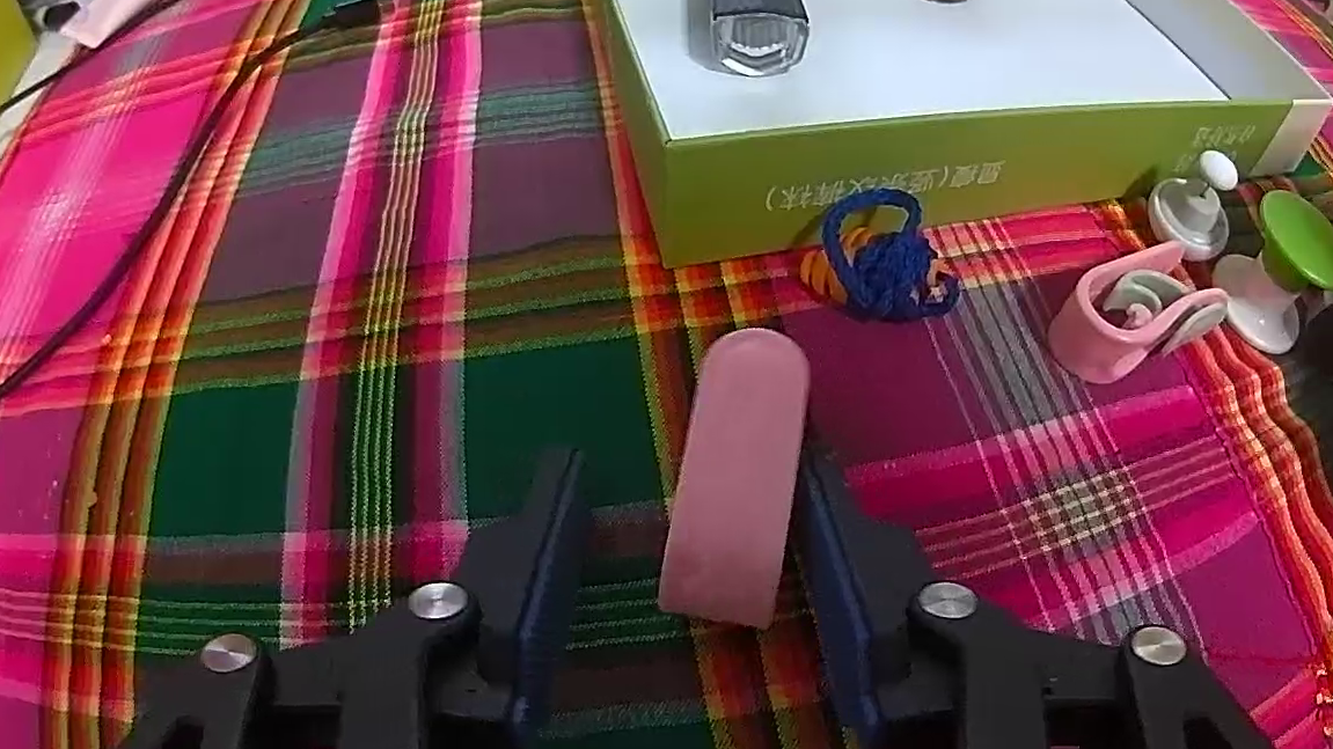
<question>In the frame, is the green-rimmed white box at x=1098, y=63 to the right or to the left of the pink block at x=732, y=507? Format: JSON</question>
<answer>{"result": "right"}</answer>
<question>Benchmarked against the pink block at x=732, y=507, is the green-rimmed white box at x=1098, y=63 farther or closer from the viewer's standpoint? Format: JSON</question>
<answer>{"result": "farther"}</answer>
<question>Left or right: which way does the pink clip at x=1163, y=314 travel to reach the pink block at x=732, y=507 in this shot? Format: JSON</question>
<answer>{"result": "left"}</answer>
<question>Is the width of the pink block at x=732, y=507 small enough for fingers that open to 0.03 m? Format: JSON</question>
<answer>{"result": true}</answer>
